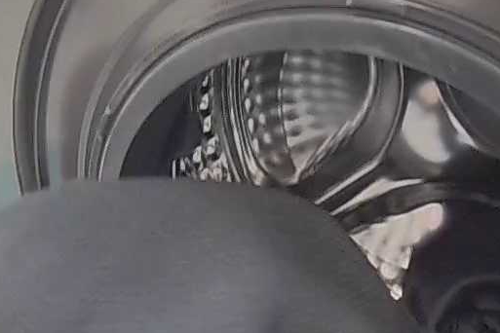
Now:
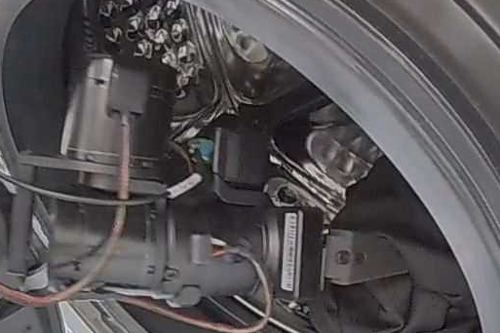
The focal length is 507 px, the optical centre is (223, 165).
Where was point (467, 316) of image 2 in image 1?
out of view
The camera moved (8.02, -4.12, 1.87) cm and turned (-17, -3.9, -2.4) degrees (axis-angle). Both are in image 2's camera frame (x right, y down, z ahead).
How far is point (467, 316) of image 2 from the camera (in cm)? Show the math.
In image 1: out of view, so can't triangulate
Depth ≈ 27.6 cm
